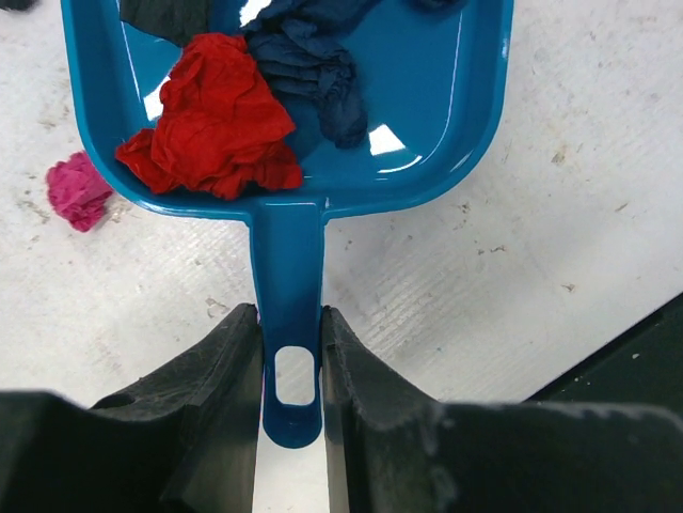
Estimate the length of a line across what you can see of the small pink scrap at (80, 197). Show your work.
Physical size ~ 3.6 cm
Endpoints: (56, 164), (98, 221)
Apparent size = sqrt((98 - 56)**2 + (221 - 164)**2) = 71 px
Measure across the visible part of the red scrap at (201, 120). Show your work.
Physical size ~ 4.2 cm
Endpoints: (189, 43), (214, 195)
Apparent size = sqrt((214 - 189)**2 + (195 - 43)**2) = 154 px
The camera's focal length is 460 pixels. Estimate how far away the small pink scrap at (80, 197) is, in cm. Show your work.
Depth = focal length * physical size / apparent size = 460 * 3.6 / 71 = 23.3 cm
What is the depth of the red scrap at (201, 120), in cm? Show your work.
Depth = focal length * physical size / apparent size = 460 * 4.2 / 154 = 12.5 cm
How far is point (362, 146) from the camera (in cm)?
14.1
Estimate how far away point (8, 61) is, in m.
0.263
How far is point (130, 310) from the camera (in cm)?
27.1
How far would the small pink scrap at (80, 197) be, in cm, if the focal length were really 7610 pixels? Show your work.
Depth = focal length * physical size / apparent size = 7610 * 3.6 / 71 = 385.9 cm
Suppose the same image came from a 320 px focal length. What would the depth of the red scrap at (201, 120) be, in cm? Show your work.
Depth = focal length * physical size / apparent size = 320 * 4.2 / 154 = 8.7 cm
